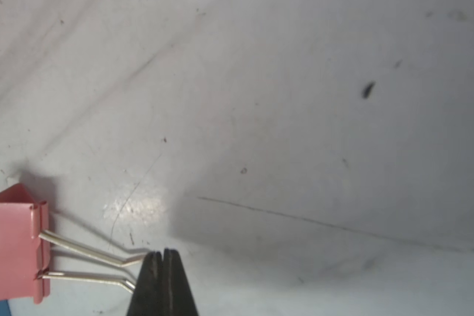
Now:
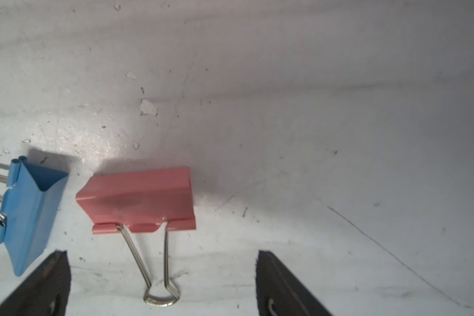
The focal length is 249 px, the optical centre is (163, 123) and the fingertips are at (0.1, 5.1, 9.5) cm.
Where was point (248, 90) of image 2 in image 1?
[64, 127]
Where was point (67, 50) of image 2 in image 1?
out of view
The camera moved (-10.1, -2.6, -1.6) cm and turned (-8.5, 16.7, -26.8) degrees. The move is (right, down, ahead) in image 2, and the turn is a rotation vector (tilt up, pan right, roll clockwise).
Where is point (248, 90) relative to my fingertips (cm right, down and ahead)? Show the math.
Same point in image 1: (64, 127)
Lens distortion: small
Corrected for the turn = (64, 127) rotated by (8.5, -16.7, 26.8) degrees = (-14, 14)
Disparity in x = -14 - 248 = -262 px
Pixels from centre = -14 - 163 = -177 px
Depth = (focal length * move right - pixels from centre * move ahead) / disparity = (249 * (-10.1) - (-177) * (-1.6)) / (-262) = (-2514.9 - 283.2) / (-262) = -2798.1 / (-262) = 10.7 cm
Right of the camera = (x - centre x) * depth / focal length = (248 - 163) * 10.7 / 249 = 3.7 cm
Down from the camera = (y - centre y) * depth / focal length = (90 - 123) * 10.7 / 249 = -1.4 cm
Offset = (right, down, depth) - fingertips = (3.7, -1.4, 10.7) - (0.1, 5.1, 9.5) = (3.6, -6.5, 1.2) cm
If I closed now, would that point be between the fingertips? no
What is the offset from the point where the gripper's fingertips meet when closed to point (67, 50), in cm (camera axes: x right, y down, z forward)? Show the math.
Same point in image 1: out of view, so can't triangulate
Depth: about 11.1 cm
Right of the camera: about -4.3 cm
Down from the camera: about -3.1 cm
Offset = (right, down, depth) - fingertips = (-4.3, -3.1, 11.1) - (0.1, 5.1, 9.5) = (-4.4, -8.2, 1.6) cm
If I closed now, would that point be between the fingertips? no
